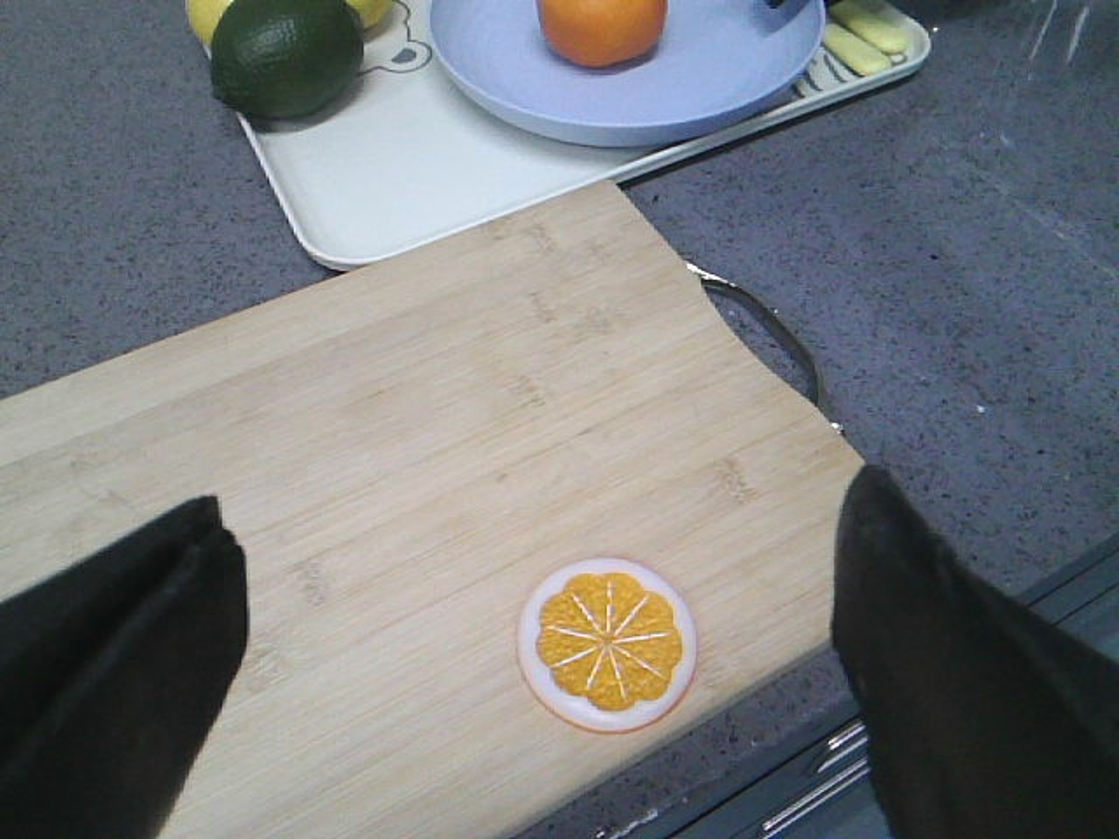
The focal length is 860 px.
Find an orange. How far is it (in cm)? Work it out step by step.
Pixel: (597, 34)
Edges: (544, 34), (660, 34)
Size in the image = 660 - 544 = 116 px
Real size ≈ 6.5 cm
Depth = focal length · real size / size in the image = 860 · 6.5 / 116 = 48.2 cm
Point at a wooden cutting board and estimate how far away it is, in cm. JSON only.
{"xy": [514, 401], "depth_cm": 34.4}
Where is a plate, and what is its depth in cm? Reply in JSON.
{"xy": [728, 56], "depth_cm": 51.1}
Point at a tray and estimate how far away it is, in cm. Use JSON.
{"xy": [406, 166], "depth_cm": 45.8}
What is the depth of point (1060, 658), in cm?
7.1
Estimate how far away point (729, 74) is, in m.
0.500
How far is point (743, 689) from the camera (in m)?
0.274
